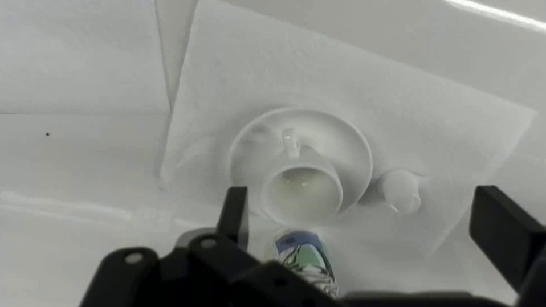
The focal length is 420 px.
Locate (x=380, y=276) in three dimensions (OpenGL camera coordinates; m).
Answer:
(0.114, -0.131, -0.443)

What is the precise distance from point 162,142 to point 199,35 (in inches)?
3.97

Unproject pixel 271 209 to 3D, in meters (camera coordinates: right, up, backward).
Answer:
(-0.001, -0.052, -0.383)

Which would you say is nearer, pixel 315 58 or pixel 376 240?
pixel 315 58

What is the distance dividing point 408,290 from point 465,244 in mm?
85

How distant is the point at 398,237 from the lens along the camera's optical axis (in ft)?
1.346

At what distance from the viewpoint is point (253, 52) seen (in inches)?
12.29

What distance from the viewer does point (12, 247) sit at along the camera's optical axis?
43.5 centimetres

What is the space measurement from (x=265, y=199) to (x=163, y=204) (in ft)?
0.321

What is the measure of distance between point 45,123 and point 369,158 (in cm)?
27.1

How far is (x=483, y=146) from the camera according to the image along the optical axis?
0.348 m

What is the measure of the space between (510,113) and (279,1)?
20.4cm

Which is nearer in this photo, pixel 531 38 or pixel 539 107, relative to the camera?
pixel 531 38

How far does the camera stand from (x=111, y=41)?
1.025 feet

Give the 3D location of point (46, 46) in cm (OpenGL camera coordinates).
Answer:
(-16.9, 8.0, -31.6)

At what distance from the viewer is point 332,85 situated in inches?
12.74

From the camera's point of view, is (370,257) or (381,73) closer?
(381,73)

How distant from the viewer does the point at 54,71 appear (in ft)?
1.072

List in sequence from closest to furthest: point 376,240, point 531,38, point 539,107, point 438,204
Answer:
point 531,38, point 539,107, point 438,204, point 376,240

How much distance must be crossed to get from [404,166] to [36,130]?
31.6 centimetres

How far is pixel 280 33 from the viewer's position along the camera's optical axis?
11.97 inches

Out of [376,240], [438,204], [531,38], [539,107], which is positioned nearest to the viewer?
[531,38]

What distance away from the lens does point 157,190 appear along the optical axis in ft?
1.272
